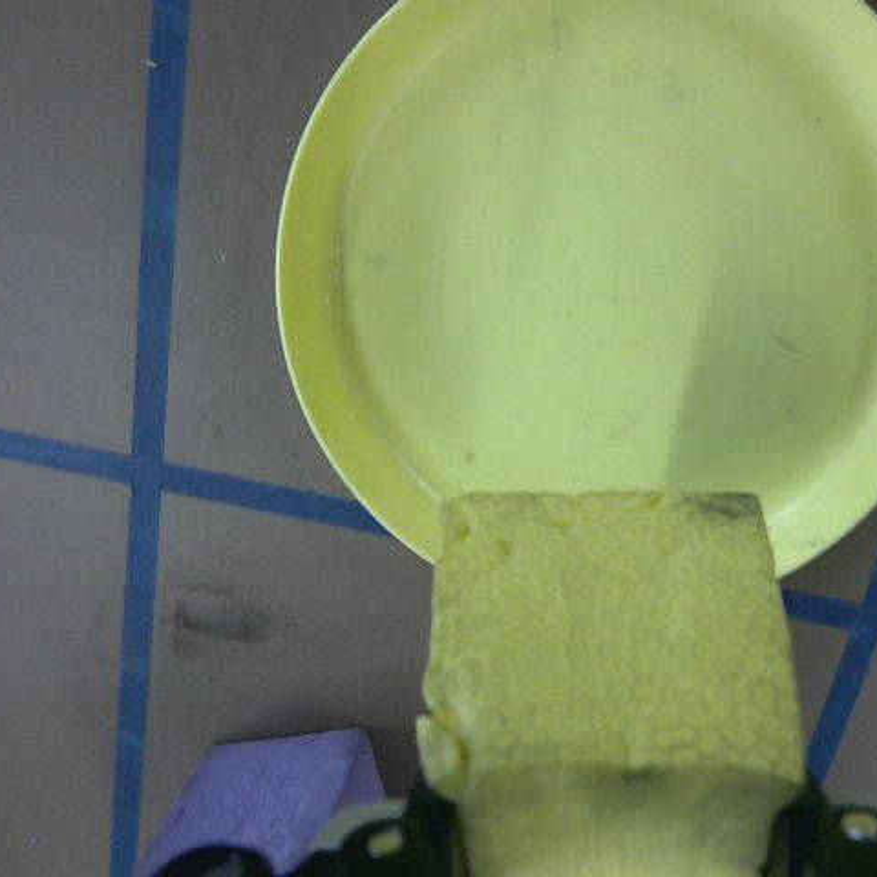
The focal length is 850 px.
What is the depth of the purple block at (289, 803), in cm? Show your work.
Real size: about 6.9 cm
Endpoints: (167, 818), (382, 793)
Size in pixels = sqrt((382 - 167)^2 + (818 - 793)^2) = 216 px
Distance = focal length * real size / size in pixels = 850 * 6.9 / 216 = 27.2 cm
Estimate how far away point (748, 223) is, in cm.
24.1
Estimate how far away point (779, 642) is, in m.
0.125
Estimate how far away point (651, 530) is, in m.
0.137
